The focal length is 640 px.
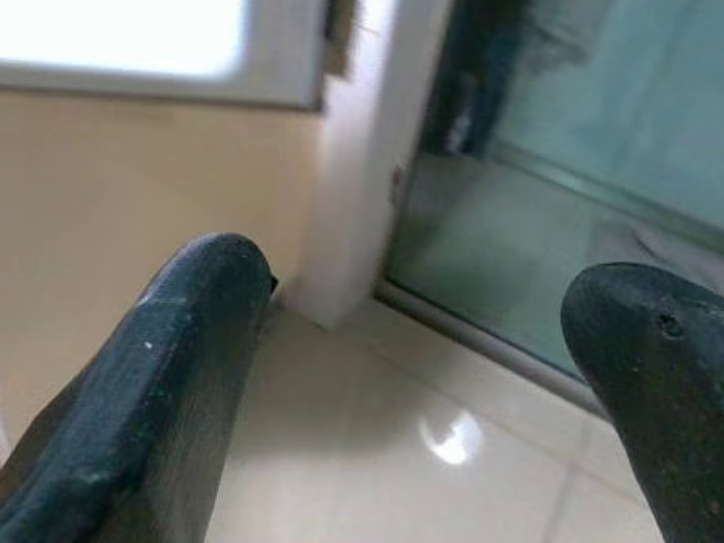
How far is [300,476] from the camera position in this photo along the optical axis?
894 millimetres

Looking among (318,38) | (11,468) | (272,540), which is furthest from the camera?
(272,540)

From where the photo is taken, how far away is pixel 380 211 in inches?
40.60

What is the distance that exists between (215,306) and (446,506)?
87.9cm

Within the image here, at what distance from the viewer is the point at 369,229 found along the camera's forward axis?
1.027m

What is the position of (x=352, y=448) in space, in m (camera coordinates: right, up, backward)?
(-0.013, -0.249, -0.924)

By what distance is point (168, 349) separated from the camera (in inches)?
2.60

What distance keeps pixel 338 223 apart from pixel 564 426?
1.500ft

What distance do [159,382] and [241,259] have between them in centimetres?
3.3

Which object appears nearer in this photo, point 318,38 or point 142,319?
point 142,319

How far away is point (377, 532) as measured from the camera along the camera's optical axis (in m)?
0.861

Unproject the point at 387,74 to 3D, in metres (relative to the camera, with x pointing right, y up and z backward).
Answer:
(0.034, 0.266, -0.845)

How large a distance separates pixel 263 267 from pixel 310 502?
833mm

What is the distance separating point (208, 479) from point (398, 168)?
0.959 m

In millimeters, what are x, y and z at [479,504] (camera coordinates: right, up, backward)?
(162, -318, -894)

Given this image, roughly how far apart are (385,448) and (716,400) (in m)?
0.895

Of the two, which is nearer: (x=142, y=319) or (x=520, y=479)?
(x=142, y=319)

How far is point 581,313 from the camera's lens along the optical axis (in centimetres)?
9.7

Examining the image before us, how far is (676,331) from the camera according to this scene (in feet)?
0.240

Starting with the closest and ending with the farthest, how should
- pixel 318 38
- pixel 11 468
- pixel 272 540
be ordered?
pixel 11 468, pixel 318 38, pixel 272 540

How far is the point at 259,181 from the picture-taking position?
2.747 feet

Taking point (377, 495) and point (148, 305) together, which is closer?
point (148, 305)

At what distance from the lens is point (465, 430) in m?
0.956
